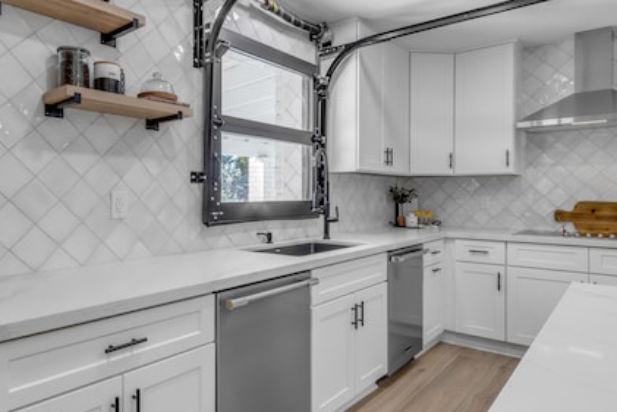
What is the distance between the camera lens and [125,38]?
2006 mm

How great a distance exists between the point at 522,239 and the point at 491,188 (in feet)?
2.75

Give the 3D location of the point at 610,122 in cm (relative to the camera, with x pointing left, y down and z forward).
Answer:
(-207, -58, 338)

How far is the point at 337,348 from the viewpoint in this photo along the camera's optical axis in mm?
2399

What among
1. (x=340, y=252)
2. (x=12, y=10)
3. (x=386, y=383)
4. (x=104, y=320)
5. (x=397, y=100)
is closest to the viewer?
(x=104, y=320)

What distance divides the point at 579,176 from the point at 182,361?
3503mm

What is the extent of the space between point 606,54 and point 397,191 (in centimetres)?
182

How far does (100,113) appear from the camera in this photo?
1905 millimetres

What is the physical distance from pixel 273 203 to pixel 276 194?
14 cm

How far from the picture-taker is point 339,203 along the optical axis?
3544 millimetres

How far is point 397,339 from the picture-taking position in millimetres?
3006

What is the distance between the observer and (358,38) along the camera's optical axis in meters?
3.26

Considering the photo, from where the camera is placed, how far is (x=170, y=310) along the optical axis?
147cm

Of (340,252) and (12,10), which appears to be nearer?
(12,10)

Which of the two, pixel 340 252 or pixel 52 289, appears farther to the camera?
pixel 340 252

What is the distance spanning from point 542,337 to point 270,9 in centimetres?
230

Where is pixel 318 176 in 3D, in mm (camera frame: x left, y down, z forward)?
(-62, -201, 3188)

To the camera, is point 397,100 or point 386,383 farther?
point 397,100

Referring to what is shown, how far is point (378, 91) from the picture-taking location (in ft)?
11.4

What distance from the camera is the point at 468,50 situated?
3925 mm

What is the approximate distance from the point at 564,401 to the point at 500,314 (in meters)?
2.93

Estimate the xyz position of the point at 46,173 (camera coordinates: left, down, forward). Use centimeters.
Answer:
(103, -13, 172)

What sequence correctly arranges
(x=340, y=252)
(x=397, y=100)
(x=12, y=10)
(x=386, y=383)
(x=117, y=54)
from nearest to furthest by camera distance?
(x=12, y=10), (x=117, y=54), (x=340, y=252), (x=386, y=383), (x=397, y=100)
